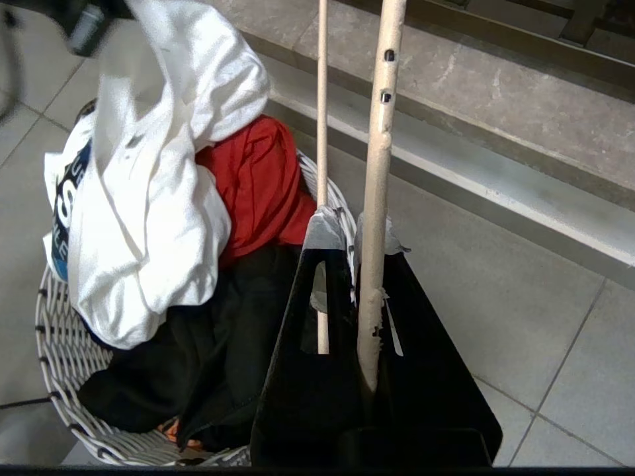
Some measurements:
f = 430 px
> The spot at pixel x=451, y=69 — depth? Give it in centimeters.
50.9cm
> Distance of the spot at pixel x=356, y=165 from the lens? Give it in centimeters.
80.1cm
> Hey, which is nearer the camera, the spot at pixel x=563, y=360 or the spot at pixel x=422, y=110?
The spot at pixel x=422, y=110
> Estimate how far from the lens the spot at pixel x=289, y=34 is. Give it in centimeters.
58.1cm
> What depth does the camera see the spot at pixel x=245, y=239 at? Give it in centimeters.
42.5cm
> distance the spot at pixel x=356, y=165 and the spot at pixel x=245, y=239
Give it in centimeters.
42.5cm
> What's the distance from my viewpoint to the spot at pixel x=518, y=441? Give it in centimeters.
62.8cm
